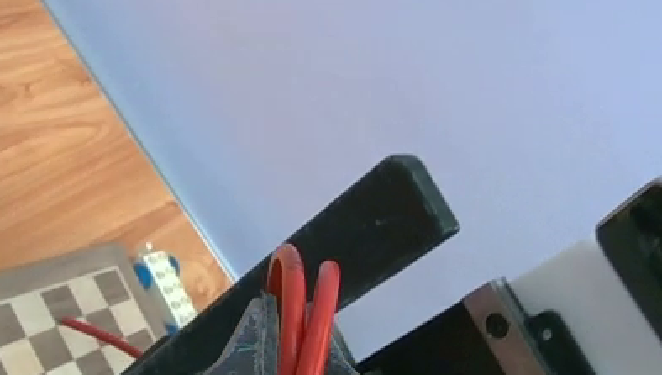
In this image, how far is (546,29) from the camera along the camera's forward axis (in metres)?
0.735

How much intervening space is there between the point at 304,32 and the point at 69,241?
34.0 cm

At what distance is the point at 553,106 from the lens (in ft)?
2.475

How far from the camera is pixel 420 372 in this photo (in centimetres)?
19.3

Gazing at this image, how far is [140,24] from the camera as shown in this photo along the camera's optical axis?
2.821 feet

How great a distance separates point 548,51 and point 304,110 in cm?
26.5

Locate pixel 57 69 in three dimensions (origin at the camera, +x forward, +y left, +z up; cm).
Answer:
(76.1, 29.0, 12.4)

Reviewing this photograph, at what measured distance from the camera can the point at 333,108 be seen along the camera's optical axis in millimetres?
821

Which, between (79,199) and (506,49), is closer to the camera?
(79,199)

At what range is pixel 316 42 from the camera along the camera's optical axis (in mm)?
806

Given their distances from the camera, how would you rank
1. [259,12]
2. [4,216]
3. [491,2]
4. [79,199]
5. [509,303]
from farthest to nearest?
1. [259,12]
2. [491,2]
3. [79,199]
4. [4,216]
5. [509,303]

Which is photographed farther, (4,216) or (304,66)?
(304,66)

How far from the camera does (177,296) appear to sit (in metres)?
0.687

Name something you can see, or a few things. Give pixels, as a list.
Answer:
- red cable (289,310)

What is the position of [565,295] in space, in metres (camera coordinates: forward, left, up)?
(0.173, -0.055, -0.025)

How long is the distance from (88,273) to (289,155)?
0.309 m

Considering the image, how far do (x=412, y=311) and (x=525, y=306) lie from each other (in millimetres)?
700

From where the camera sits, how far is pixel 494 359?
0.595 ft
